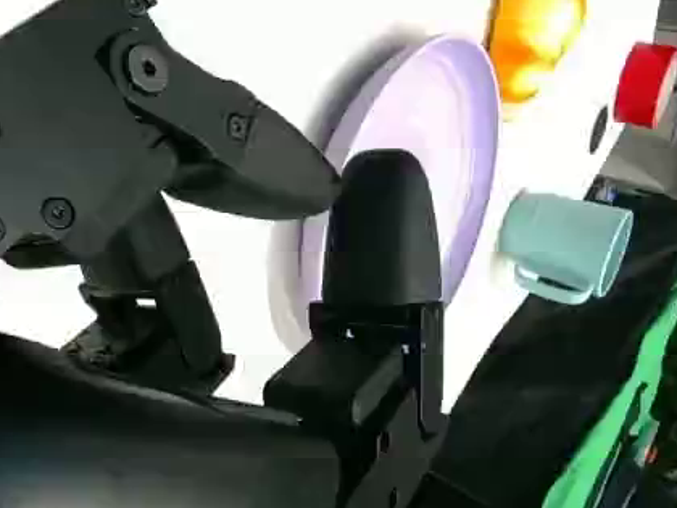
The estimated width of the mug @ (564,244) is 11.1 cm.
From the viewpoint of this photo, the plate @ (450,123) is 39.4 cm away.
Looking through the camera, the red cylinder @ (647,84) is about 72.2 cm away.
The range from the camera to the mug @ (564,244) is 53.9 cm.
